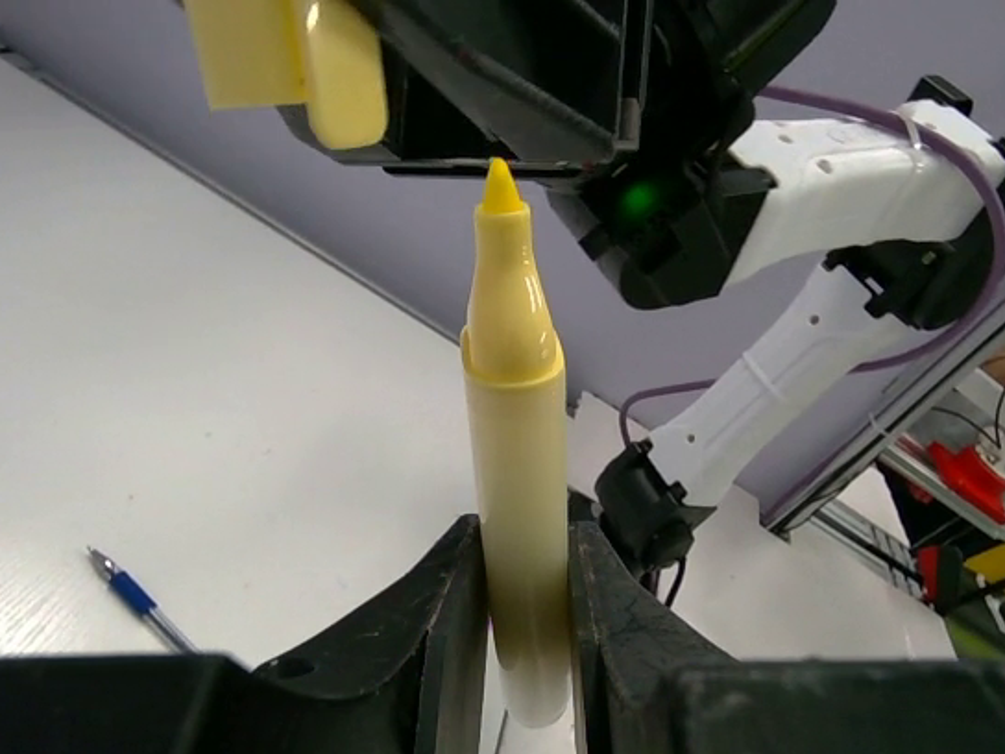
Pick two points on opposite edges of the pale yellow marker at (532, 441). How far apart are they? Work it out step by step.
True size ≈ 1.5 cm
Endpoints: (472, 448), (566, 438)
Apparent size = sqrt((566 - 472)^2 + (448 - 438)^2) = 95 px
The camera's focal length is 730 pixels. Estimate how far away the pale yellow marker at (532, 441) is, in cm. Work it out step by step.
Depth = focal length * true size / apparent size = 730 * 1.5 / 95 = 11.5 cm
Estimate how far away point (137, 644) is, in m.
0.40
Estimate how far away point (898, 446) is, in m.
1.41
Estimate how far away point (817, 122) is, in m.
0.36
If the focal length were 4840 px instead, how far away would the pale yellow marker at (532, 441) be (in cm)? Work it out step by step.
Depth = focal length * true size / apparent size = 4840 * 1.5 / 95 = 76.4 cm
